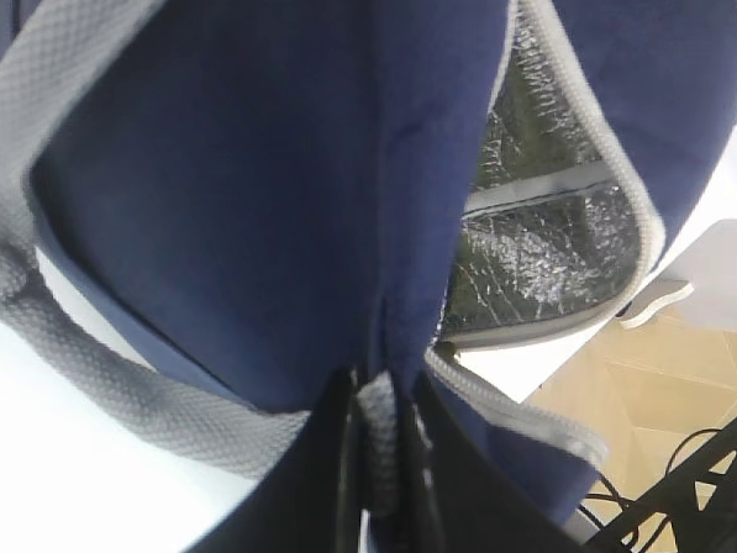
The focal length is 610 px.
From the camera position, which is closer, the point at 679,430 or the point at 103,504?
the point at 103,504

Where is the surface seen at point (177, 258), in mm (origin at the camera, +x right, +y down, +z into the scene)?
(-47, -4, 151)

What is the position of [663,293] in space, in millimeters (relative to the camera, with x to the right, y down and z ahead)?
(646, 36, 1343)

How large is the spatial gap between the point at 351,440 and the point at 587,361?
135.4 centimetres

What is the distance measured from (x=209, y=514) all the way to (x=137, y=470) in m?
0.040

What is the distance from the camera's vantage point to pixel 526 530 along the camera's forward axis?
6.9 centimetres

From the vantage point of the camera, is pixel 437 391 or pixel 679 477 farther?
pixel 679 477

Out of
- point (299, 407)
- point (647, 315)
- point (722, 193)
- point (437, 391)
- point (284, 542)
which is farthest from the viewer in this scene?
point (647, 315)

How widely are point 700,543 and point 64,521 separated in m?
0.520

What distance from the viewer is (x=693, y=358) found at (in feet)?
4.947

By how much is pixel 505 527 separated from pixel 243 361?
0.093 meters

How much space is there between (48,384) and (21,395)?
1.0 cm

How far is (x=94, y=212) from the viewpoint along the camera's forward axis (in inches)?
5.90

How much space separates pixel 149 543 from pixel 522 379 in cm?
22.0

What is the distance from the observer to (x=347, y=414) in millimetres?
98

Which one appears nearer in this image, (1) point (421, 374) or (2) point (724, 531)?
(1) point (421, 374)

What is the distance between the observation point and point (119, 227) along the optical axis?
0.150 m

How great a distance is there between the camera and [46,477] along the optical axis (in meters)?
0.257

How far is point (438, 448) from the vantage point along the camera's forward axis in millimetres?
89

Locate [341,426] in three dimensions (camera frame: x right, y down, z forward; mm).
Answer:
(-4, 23, 95)

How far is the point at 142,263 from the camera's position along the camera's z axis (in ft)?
0.497

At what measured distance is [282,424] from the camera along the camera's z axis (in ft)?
0.480

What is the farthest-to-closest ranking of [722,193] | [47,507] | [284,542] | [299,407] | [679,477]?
[679,477] → [722,193] → [47,507] → [299,407] → [284,542]
